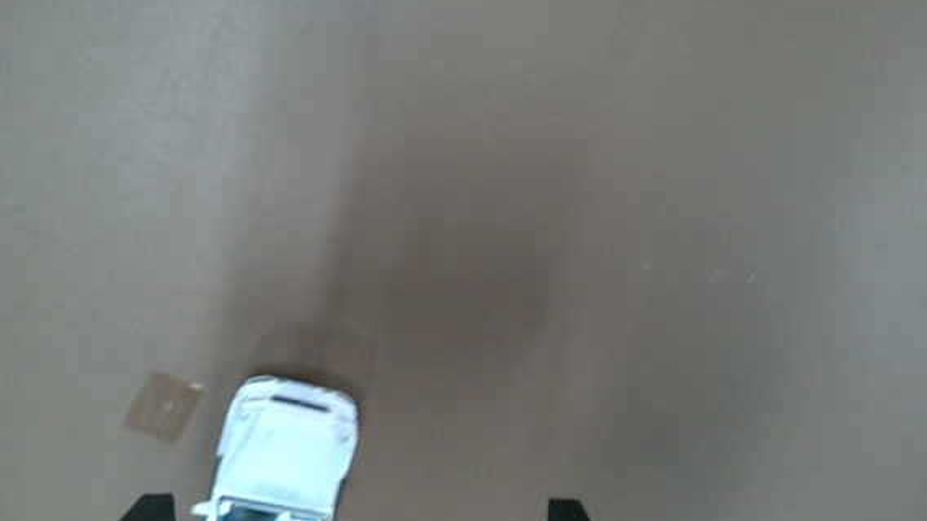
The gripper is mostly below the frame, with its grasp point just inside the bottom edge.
TCP to the jeep at x=271, y=518 along tool axis (cm)	6
the jeep at x=271, y=518 left or right of hand	left
